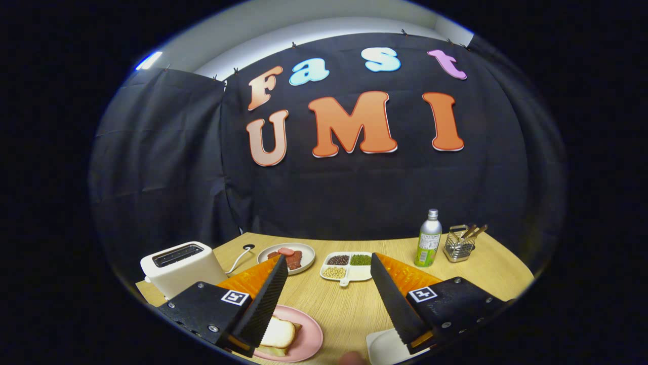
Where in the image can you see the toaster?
(181,268)

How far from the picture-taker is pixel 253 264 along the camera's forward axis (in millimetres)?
472

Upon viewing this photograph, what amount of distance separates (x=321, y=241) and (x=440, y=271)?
0.467m

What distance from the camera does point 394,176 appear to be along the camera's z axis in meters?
0.648

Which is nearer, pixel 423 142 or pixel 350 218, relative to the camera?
pixel 423 142

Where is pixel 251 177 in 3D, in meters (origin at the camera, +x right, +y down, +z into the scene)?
(-0.476, -0.084, 0.941)

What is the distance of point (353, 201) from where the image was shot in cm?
72.8

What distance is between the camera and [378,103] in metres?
0.605

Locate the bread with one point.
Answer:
[278, 333]

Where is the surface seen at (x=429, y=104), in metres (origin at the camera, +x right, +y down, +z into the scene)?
(0.437, -0.421, 0.533)

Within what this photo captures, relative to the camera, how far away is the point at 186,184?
761 mm

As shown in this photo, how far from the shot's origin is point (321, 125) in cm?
71.1

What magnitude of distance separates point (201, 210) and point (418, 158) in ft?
4.108

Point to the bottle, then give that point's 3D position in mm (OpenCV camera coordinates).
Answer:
(430, 238), at (254, 142, 346)

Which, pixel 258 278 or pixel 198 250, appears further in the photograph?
pixel 198 250

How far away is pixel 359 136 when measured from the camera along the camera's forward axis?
0.663m

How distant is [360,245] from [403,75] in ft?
2.879

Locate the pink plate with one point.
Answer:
[309,340]

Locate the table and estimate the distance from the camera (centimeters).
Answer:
(349, 309), 26.3 centimeters

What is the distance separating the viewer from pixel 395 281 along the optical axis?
0.296ft

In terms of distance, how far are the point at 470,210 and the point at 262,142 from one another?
114.1 cm

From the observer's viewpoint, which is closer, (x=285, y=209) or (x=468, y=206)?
(x=468, y=206)

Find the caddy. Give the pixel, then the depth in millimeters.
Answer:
(458, 248), 333 millimeters
